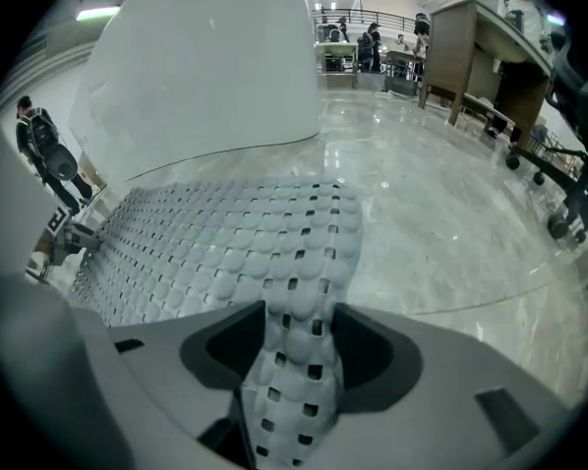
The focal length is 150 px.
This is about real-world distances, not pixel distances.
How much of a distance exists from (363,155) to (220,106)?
13.32 inches

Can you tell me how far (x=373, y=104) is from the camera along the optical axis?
2.042 feet

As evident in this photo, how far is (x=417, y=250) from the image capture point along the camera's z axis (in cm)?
12.8

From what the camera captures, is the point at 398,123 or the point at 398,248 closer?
the point at 398,248

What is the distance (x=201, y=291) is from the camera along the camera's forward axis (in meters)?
0.115

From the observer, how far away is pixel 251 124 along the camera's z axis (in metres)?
0.292

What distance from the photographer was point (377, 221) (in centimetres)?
15.6

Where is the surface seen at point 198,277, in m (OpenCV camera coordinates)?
(-0.088, 0.039, 0.122)

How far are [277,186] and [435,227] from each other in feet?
0.647

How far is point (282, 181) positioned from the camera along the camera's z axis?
16.6cm

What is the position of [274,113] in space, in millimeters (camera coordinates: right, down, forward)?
(-44, -262, 265)

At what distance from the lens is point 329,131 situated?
0.346 metres

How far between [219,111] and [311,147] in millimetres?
239

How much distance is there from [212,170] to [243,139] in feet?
0.374

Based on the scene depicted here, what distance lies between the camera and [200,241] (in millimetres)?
140

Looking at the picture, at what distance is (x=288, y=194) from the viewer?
151 millimetres

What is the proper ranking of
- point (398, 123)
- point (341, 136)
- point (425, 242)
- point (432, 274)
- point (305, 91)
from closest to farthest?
1. point (432, 274)
2. point (425, 242)
3. point (305, 91)
4. point (341, 136)
5. point (398, 123)

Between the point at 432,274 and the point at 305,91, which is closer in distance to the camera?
the point at 432,274

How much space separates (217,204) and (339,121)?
47.9cm

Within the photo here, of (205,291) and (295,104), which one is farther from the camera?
(295,104)

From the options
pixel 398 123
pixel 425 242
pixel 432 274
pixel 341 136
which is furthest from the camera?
pixel 398 123

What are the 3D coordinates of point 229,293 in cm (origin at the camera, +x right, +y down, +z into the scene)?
(-5.3, 4.8, 11.3)

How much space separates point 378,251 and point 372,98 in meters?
1.382
